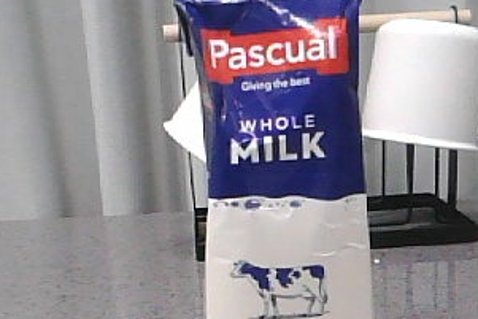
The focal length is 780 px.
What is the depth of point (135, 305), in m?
0.528
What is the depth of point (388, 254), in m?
0.614
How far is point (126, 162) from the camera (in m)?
0.780
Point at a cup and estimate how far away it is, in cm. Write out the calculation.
Pixel: (429, 65)
Edges: (431, 145), (453, 24)
Apparent span = sqrt((453 - 431)^2 + (145 - 24)^2) = 123 px
True span: about 8.6 cm
Depth = focal length * true span / apparent span = 780 * 8.6 / 123 = 54.5 cm
